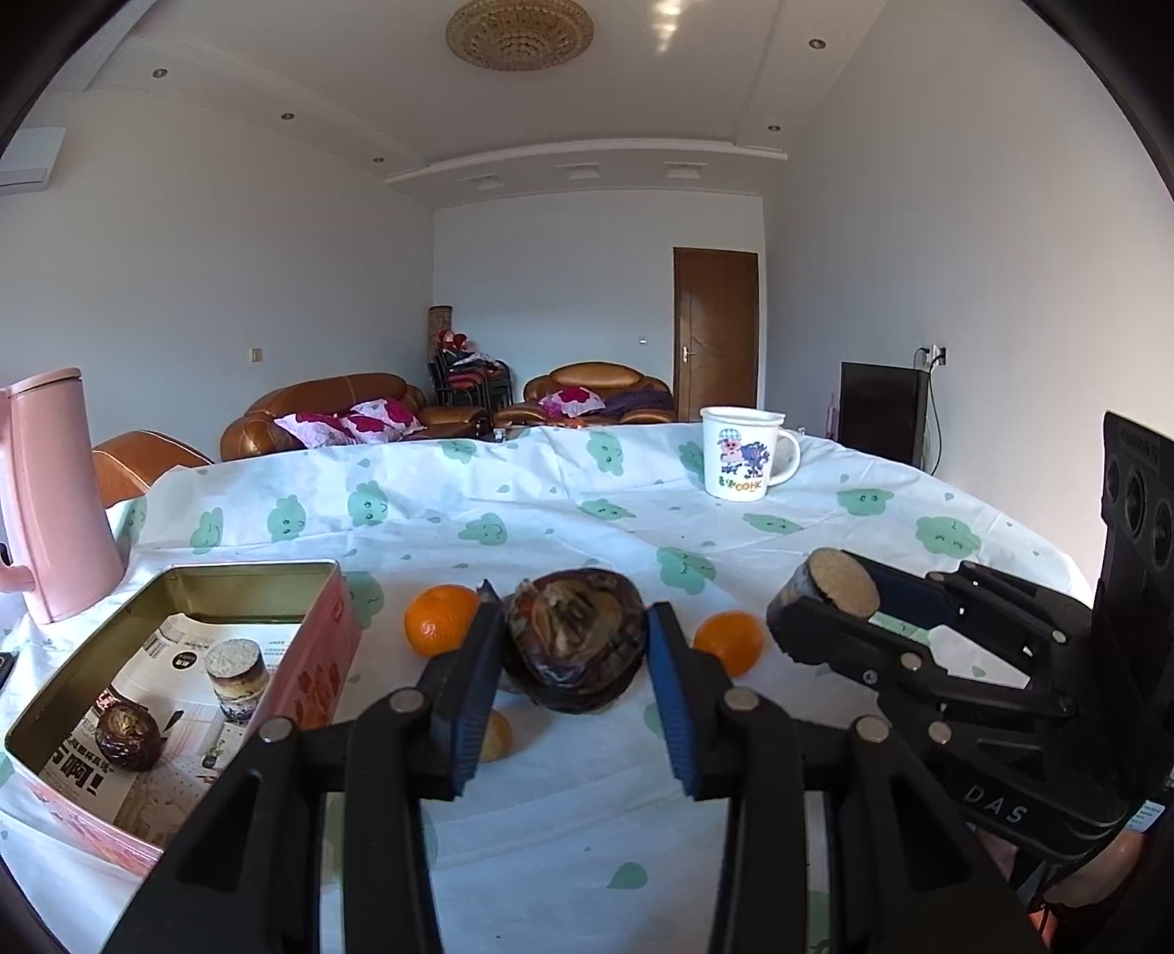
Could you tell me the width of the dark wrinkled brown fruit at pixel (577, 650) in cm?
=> 3.5 centimetres
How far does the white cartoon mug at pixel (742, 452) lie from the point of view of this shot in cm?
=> 46.3 centimetres
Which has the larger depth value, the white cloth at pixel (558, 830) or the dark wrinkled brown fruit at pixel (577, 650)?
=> the white cloth
